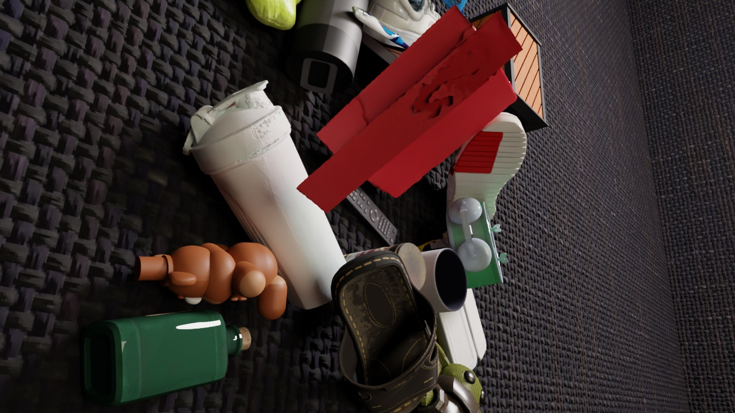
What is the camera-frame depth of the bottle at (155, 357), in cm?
43.0
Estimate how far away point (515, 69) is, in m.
0.870
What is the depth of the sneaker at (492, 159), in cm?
79.7
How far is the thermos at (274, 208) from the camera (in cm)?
52.2
